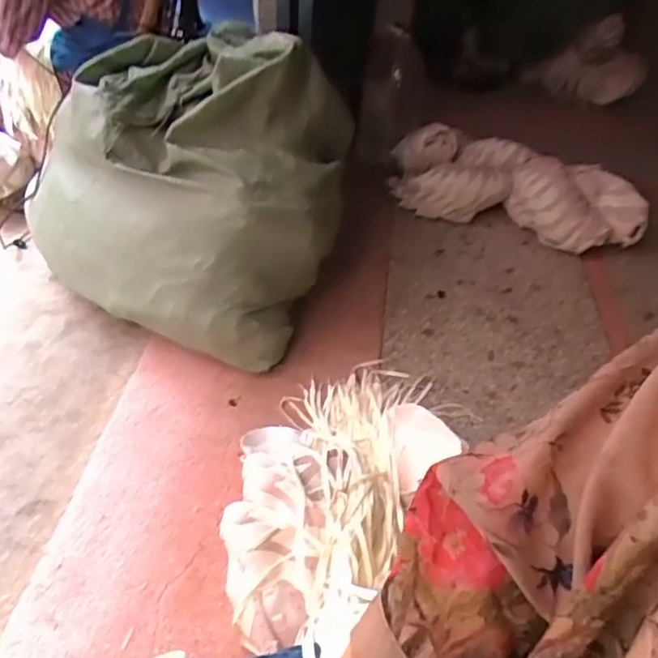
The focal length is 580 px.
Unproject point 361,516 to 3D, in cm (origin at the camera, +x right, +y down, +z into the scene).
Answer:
(4.6, 26.9, 83.4)

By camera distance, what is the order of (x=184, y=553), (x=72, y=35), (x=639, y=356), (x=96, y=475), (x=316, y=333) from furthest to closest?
(x=72, y=35), (x=316, y=333), (x=96, y=475), (x=184, y=553), (x=639, y=356)

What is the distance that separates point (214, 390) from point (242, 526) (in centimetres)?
42.6

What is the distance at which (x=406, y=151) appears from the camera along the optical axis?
1826 millimetres

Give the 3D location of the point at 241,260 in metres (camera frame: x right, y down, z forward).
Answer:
(-0.178, -0.139, 1.179)

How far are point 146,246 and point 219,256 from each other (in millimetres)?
168

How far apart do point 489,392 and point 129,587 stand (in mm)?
790

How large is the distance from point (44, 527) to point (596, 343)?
124.8cm

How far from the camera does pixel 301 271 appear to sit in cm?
128.1

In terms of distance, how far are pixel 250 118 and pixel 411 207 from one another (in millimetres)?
795

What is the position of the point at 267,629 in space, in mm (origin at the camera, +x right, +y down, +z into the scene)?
(-82, 405, 783)

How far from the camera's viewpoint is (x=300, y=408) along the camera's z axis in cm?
117.9

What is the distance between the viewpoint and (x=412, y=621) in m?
0.281

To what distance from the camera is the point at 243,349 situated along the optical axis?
1201mm

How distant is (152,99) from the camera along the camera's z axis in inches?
46.57

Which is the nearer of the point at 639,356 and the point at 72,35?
the point at 639,356

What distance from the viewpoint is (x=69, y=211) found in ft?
3.919

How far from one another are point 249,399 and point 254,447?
0.543ft

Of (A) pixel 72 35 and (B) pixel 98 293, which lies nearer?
(B) pixel 98 293

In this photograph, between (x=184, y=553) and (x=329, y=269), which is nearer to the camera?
(x=184, y=553)

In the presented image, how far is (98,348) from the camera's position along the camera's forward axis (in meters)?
1.316

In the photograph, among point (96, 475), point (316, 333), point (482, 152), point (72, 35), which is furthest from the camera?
point (482, 152)

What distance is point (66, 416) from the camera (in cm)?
116.8
